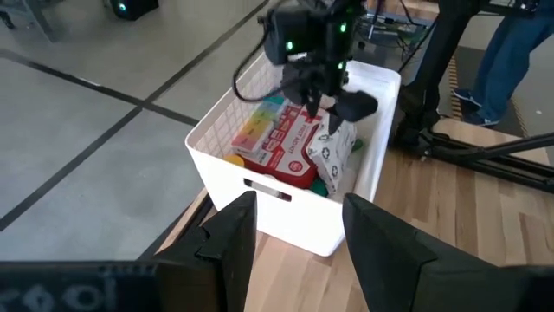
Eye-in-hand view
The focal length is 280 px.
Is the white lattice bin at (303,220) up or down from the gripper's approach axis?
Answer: down
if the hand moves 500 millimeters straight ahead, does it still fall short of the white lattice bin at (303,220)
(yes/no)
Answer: no
